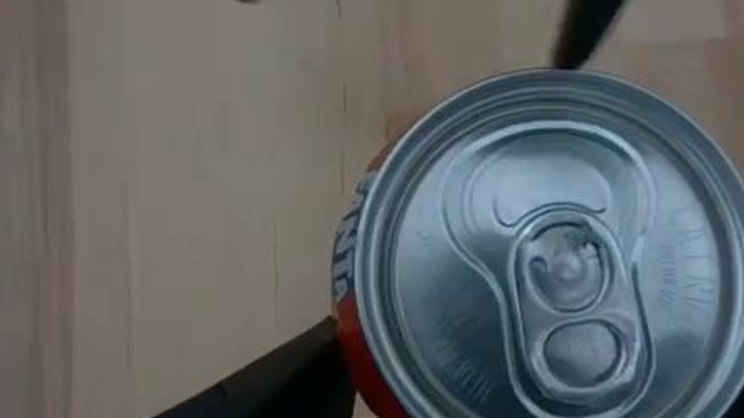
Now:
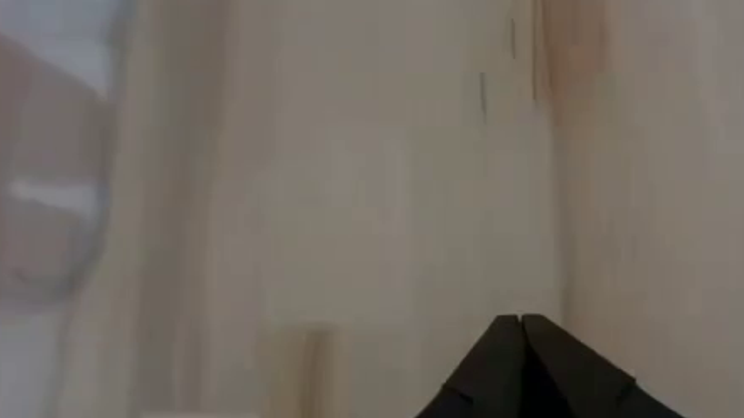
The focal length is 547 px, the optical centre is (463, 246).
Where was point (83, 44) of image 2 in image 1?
out of view
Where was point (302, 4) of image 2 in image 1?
[157, 218]
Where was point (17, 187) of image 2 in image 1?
out of view
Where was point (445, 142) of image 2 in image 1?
hidden
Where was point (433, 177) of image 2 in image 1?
hidden
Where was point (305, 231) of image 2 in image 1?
out of view
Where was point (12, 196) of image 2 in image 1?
out of view
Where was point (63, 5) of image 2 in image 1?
out of view
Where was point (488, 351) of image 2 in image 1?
on the gripper
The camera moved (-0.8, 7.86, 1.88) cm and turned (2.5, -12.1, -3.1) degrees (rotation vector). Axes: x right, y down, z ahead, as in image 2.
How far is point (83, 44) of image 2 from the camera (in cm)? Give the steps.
Match in image 1: out of view, so can't triangulate
Estimated depth: about 19.9 cm
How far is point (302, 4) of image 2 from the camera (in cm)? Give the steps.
Match in image 1: (157, 218)
Lens distortion: small
Without the rotation = (157, 218) rotated by (-2.5, 12.1, 3.1) degrees = (296, 231)
Disparity in y = 231 - 4 = 227 px
Pixels from centre = 231 - 246 = -15 px
Depth = (focal length * move down - pixels from centre * move ahead) / disparity = (547 * 7.86 - (-15) * 1.88) / 227 = (4299.42 - (-28.2)) / 227 = 4327.62 / 227 = 19.1 cm
